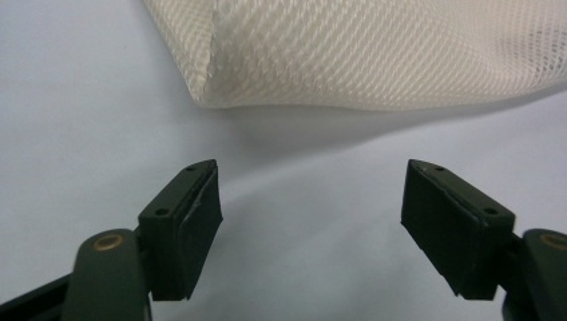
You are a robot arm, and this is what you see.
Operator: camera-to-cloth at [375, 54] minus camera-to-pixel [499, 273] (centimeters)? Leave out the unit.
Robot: 6.2
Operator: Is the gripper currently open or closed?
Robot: The gripper is open.
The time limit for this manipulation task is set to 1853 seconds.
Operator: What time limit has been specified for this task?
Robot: 1853 seconds
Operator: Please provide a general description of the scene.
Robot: Two dark gripper fingers extend from the lower corners of the view over a plain, pale surface. A cream-coloured, mesh-like textured fabric lies along the upper part of the view.
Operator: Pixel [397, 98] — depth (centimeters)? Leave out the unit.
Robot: 14.8
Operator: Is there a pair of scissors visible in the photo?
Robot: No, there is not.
